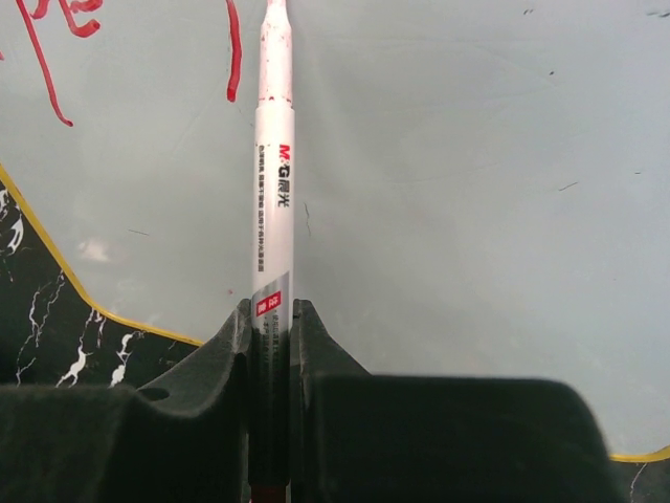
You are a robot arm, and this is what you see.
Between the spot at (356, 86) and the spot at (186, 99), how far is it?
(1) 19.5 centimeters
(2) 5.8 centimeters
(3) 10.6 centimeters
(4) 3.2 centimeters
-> (2) 5.8 centimeters
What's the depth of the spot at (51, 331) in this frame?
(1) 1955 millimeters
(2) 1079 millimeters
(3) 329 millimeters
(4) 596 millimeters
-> (3) 329 millimeters
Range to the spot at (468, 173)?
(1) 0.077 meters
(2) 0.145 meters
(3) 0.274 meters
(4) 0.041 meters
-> (2) 0.145 meters
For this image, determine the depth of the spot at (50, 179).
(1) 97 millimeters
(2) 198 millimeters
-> (2) 198 millimeters
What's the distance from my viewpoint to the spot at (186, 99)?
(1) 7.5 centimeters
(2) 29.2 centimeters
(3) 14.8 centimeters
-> (3) 14.8 centimeters
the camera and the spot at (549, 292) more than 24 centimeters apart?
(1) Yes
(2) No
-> (2) No
